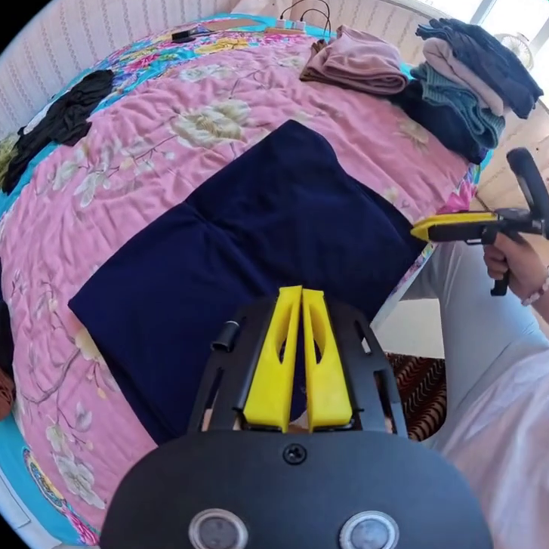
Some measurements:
- Can you tell if the surface at (353, 167) is closer to the camera than the surface at (350, 217)? Yes or no?
- no
- The surface at (374, 108) closer than 8 in to the lens? Yes or no?
- no
- Who's farther from the camera here, the surface at (161, 345) or the surface at (454, 303)?
- the surface at (454, 303)
- Along the viewing direction, how far away is the surface at (414, 189)?
- 12.6 in
- The surface at (319, 158) and the surface at (454, 303): distance?
- 14.0 in
- What's the as-the-crow-flies distance from the surface at (161, 345) to the surface at (353, 167)?
- 15.1 in
